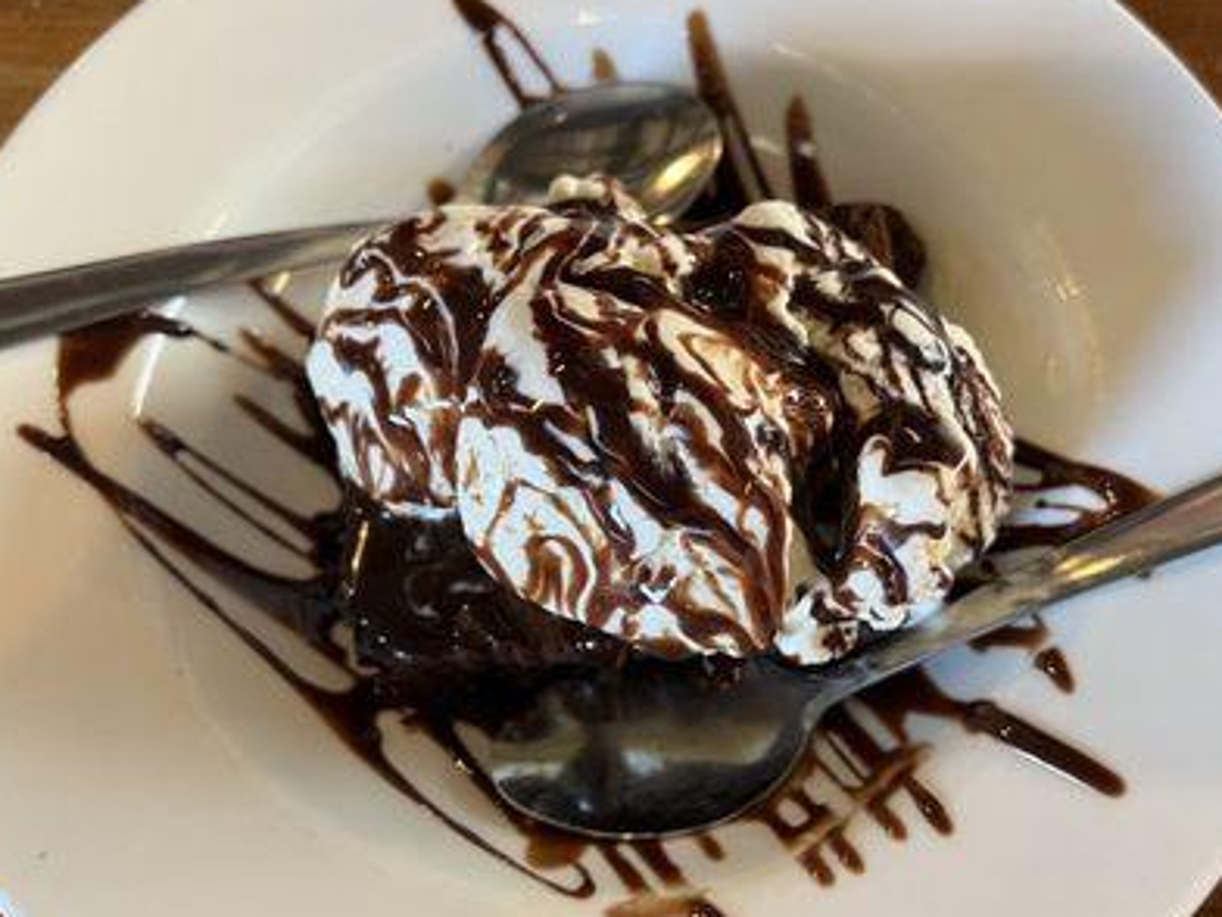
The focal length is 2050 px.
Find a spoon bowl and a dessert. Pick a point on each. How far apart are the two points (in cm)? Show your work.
Spoon bowl: pixel (609, 145), depth ≈ 38.7 cm
Dessert: pixel (656, 394), depth ≈ 31.8 cm
Offset across the image ≈ 5.1 cm
Depth offset = 38.7 − 31.8 = 6.9 cm
Total distance = √(offset across the image² + depth offset²) = √(5.1² + 6.9²) = 8.6 cm
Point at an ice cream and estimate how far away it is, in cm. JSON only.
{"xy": [665, 416], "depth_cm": 31.8}
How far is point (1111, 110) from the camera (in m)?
0.358
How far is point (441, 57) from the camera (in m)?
0.383
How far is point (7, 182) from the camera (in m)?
0.366
